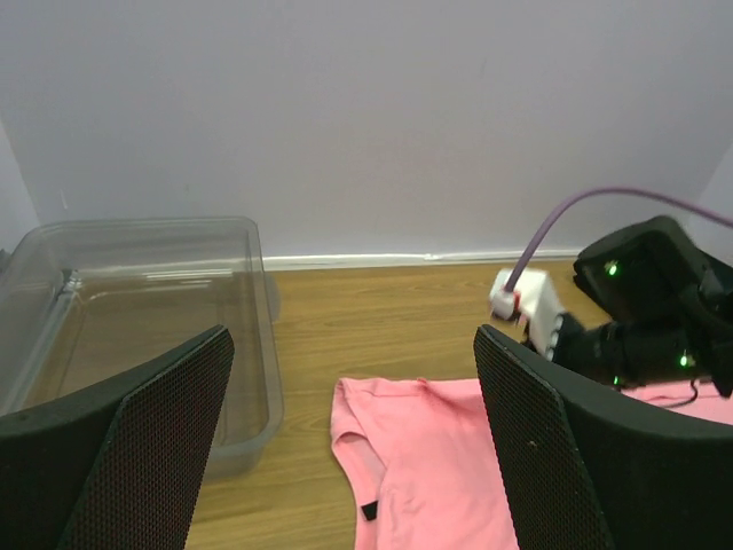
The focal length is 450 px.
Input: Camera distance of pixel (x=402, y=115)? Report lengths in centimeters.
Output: 67.4 centimeters
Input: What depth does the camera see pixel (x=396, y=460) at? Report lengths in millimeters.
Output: 475 millimeters
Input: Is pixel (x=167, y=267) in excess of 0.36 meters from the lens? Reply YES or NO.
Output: YES
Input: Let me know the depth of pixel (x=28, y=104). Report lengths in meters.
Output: 0.559 meters
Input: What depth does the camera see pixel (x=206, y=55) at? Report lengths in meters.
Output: 0.567 meters
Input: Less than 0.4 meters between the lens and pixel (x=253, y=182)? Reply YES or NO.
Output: NO
